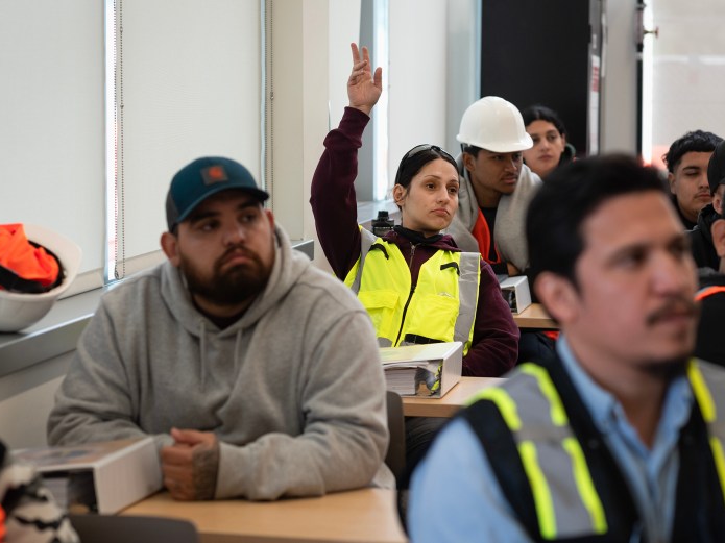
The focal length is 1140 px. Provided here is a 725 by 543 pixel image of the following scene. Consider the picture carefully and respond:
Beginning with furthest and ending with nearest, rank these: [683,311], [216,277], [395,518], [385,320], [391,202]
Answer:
1. [391,202]
2. [385,320]
3. [216,277]
4. [395,518]
5. [683,311]

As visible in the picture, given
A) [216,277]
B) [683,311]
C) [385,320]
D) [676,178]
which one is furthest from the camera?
[676,178]

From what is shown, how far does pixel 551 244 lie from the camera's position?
1519mm

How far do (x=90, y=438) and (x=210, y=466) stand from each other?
336mm

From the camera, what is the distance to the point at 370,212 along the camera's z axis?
6.34 metres

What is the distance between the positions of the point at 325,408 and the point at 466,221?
8.78ft

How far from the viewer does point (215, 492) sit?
228cm

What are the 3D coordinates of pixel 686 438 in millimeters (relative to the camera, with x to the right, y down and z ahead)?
(435, 224, 1537)

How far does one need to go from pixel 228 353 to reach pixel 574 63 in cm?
637

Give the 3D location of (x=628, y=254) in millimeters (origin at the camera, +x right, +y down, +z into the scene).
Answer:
(336, -21, 1449)

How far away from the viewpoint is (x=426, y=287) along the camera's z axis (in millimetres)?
3784

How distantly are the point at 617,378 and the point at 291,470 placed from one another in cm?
95

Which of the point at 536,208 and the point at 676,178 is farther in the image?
the point at 676,178

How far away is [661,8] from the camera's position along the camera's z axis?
33.1 ft

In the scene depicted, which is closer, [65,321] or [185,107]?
[65,321]

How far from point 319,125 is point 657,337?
3903 mm

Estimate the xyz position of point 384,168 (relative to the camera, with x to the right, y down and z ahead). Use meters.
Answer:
(0.14, -0.65, 7.23)

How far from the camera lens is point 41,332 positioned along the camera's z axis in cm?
273

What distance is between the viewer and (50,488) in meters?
2.09

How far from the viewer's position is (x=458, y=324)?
3760 millimetres

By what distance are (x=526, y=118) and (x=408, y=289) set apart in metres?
2.96

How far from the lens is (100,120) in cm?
345

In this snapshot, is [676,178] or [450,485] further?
[676,178]
